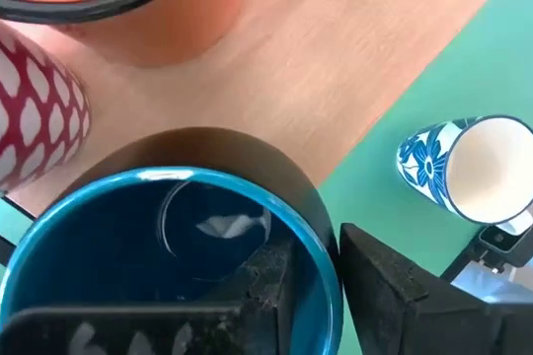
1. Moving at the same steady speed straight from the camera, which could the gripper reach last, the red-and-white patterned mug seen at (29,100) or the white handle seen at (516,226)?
the white handle
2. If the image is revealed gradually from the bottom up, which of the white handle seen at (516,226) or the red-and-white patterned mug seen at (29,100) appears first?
the white handle
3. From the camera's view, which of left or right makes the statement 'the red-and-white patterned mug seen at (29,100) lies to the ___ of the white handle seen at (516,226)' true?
left
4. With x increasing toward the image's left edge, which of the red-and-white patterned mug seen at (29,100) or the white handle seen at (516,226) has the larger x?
the red-and-white patterned mug
